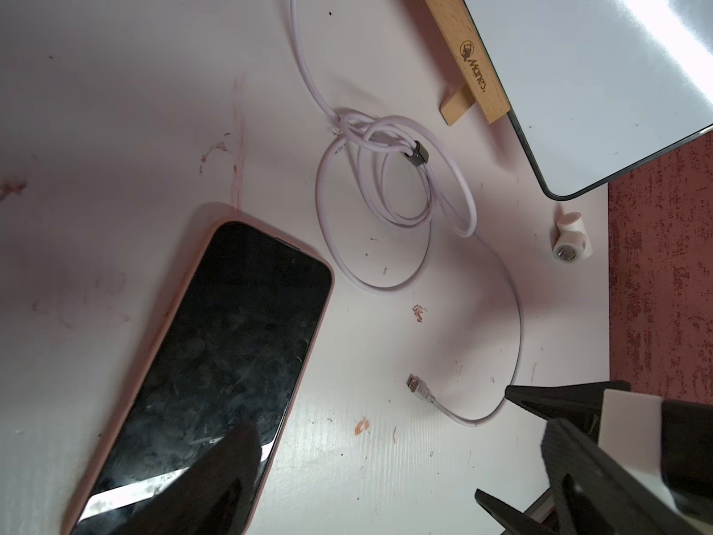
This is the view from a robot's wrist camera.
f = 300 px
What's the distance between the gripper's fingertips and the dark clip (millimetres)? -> 197 millimetres away.
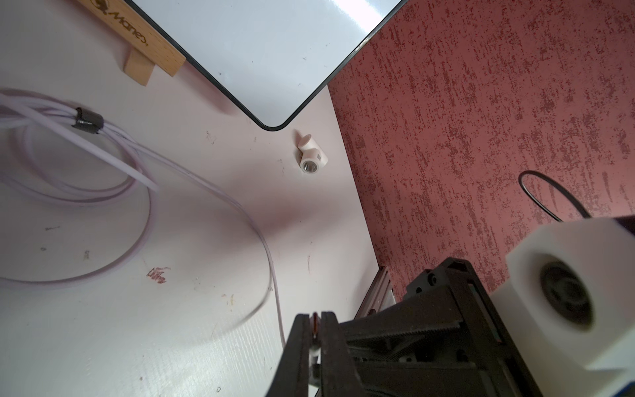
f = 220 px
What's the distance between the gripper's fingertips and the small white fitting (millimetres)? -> 351 millimetres away.
